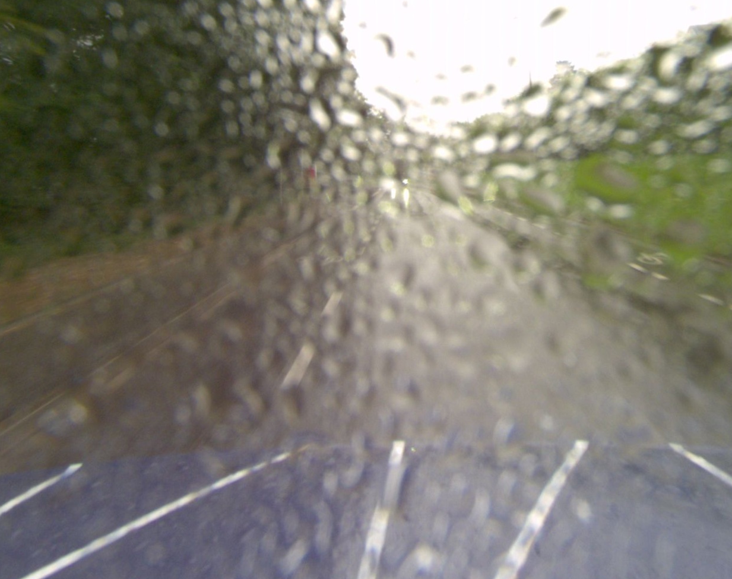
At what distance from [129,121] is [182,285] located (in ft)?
11.4

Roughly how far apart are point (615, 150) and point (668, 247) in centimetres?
1143

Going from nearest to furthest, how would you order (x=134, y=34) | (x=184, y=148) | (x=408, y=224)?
(x=134, y=34)
(x=184, y=148)
(x=408, y=224)

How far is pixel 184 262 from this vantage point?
964 cm

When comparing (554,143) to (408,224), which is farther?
(554,143)

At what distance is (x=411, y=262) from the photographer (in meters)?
9.58

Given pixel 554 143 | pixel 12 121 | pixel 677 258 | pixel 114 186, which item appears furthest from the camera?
pixel 554 143

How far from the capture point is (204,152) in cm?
1217

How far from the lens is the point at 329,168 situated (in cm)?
5086

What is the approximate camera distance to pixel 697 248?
855cm

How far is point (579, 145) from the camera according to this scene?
2191 cm

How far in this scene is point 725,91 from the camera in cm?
1146

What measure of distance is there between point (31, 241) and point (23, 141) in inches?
61.2

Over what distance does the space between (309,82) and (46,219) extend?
30.6ft

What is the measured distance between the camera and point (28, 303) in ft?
22.9

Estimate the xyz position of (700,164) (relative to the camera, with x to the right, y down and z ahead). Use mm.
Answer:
(7824, -2858, 11816)

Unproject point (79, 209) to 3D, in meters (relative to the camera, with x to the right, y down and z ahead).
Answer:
(-4.50, -1.32, 8.76)

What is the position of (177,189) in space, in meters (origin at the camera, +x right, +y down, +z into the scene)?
(-4.05, -2.21, 11.76)

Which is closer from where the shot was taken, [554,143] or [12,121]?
[12,121]

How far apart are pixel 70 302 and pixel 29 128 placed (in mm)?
2437

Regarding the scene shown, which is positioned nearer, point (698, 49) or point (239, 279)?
point (239, 279)

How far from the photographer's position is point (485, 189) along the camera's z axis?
31.1 m

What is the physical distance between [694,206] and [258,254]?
8514mm
